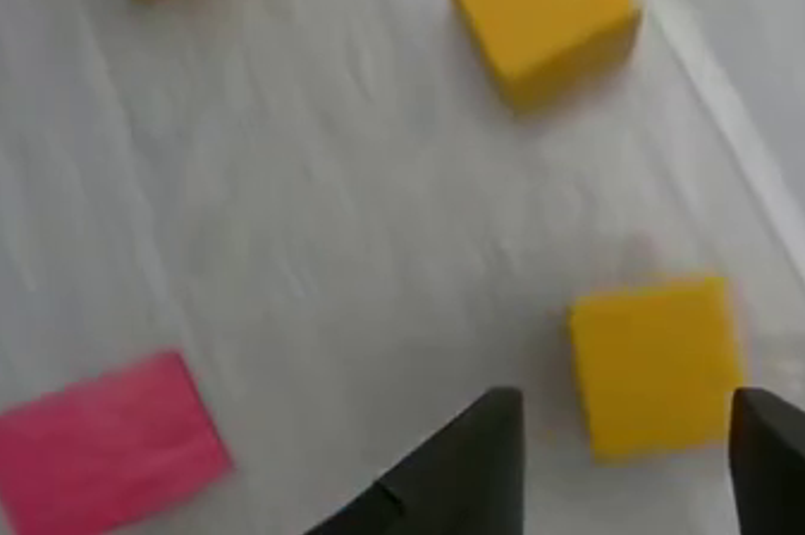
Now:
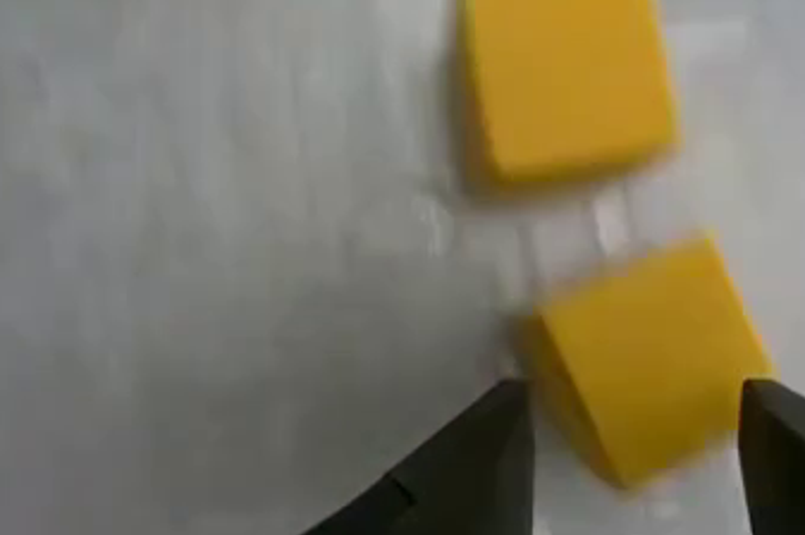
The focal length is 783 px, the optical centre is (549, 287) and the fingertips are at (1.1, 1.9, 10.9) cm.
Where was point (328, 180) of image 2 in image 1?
[402, 143]
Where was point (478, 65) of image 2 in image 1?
[466, 6]
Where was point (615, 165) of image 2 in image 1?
[602, 57]
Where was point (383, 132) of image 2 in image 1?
[429, 87]
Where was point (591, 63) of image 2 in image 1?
out of view
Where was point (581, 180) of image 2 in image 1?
[580, 65]
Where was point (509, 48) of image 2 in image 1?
out of view
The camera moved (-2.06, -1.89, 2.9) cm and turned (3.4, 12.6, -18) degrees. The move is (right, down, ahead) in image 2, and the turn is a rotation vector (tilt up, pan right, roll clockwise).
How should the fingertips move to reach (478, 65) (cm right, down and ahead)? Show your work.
In image 1: (466, 6)
Lens distortion: small
Corrected for the turn = (466, 6) rotated by (-3.4, -12.6, 18) degrees = (379, 9)
Disparity in x = 379 − 478 = -99 px
Pixels from centre = 379 − 549 = -170 px
Depth = (focal length × move right − pixels from centre × move ahead) ÷ disparity = (783 × (-2.06) − (-170) × 2.9) ÷ (-99) = (-1612.98 − (-493)) ÷ (-99) = -1119.98 ÷ (-99) = 11.3 cm
Right of the camera = (x − centre x) × depth ÷ focal length = (478 − 549) × 11.3 ÷ 783 = -1.0 cm
Down from the camera = (y − centre y) × depth ÷ focal length = (65 − 287) × 11.3 ÷ 783 = -3.2 cm
From the fingertips = (right, down, depth) − fingertips = (-1.0, -3.2, 11.3) − (1.1, 1.9, 10.9) = (-2.1, -5.1, 0.4) cm
If I closed now, would that point be between the fingertips? no
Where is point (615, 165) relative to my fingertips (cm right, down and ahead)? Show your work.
In image 1: (602, 57)
Lens distortion: small
Corrected for the turn = (602, 57) rotated by (-3.4, -12.6, 18) degrees = (493, 107)
Disparity in x = 493 − 615 = -122 px
Pixels from centre = 493 − 549 = -56 px
Depth = (focal length × move right − pixels from centre × move ahead) ÷ disparity = (783 × (-2.06) − (-56) × 2.9) ÷ (-122) = (-1612.98 − (-162.4)) ÷ (-122) = -1450.58 ÷ (-122) = 11.9 cm
Right of the camera = (x − centre x) × depth ÷ focal length = (615 − 549) × 11.9 ÷ 783 = 1.0 cm
Down from the camera = (y − centre y) × depth ÷ focal length = (165 − 287) × 11.9 ÷ 783 = -1.9 cm
From the fingertips = (right, down, depth) − fingertips = (1.0, -1.9, 11.9) − (1.1, 1.9, 10.9) = (-0.1, -3.8, 1.0) cm
If I closed now, would that point be between the fingertips? no
